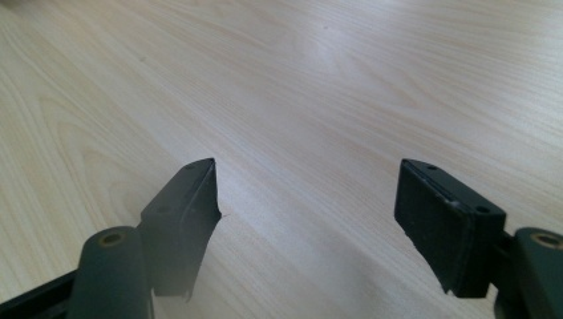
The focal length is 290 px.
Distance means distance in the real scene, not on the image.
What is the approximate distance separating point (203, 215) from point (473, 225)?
7.0cm

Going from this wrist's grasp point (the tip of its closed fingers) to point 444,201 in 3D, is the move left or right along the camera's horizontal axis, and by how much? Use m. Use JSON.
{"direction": "right", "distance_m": 0.033}

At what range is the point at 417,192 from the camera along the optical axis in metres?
0.086

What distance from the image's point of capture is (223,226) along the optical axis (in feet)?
0.501

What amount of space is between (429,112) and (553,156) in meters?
0.068

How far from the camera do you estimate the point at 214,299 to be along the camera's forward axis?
0.433ft

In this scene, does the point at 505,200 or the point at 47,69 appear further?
the point at 47,69

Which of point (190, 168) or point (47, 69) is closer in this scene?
point (190, 168)

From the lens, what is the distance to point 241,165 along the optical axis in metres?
0.175

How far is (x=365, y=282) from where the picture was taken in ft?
0.431

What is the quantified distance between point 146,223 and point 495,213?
80 mm

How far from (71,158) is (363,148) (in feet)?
0.618

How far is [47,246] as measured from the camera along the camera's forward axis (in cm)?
15.3

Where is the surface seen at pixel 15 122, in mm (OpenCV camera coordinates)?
(-198, -27, 214)

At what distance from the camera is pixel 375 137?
17.9cm

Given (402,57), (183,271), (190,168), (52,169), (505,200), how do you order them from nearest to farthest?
(183,271) < (190,168) < (505,200) < (52,169) < (402,57)

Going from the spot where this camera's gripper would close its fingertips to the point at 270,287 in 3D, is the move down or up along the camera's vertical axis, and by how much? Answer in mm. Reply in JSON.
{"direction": "down", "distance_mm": 53}

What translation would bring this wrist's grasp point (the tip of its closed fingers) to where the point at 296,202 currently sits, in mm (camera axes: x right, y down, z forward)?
(0, 17, 45)

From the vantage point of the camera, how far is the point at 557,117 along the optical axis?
0.177 m

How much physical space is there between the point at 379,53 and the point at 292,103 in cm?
8.5

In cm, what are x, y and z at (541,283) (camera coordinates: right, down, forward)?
(4.6, 2.2, 5.1)

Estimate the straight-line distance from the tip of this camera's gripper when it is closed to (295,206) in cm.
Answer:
4.8

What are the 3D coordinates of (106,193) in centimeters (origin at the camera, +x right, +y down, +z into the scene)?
(-10.3, 2.0, 17.0)

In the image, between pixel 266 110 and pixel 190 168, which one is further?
pixel 266 110

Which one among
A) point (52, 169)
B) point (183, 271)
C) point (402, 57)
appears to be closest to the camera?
point (183, 271)

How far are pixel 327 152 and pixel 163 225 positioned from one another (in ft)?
0.405

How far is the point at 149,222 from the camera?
0.221ft
